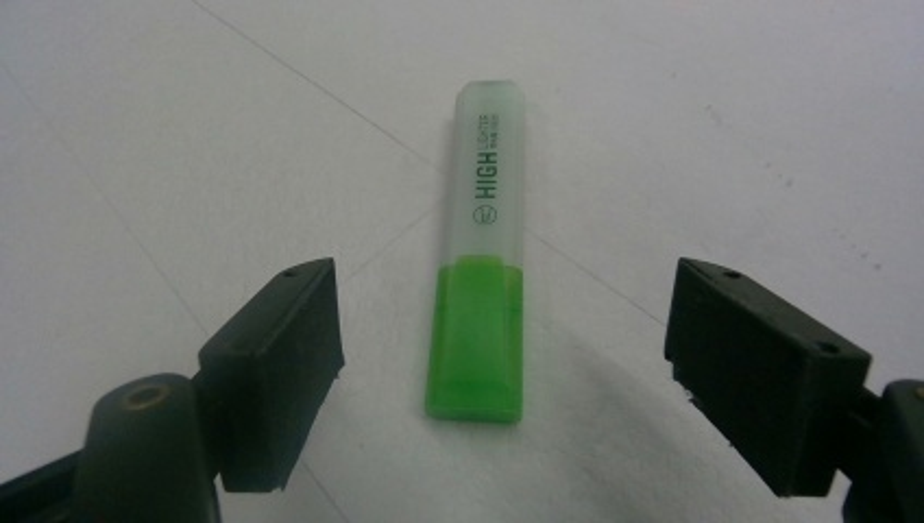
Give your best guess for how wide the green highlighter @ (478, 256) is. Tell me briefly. Around 2.2 centimetres across.
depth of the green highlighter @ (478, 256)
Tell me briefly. Around 13.2 centimetres.
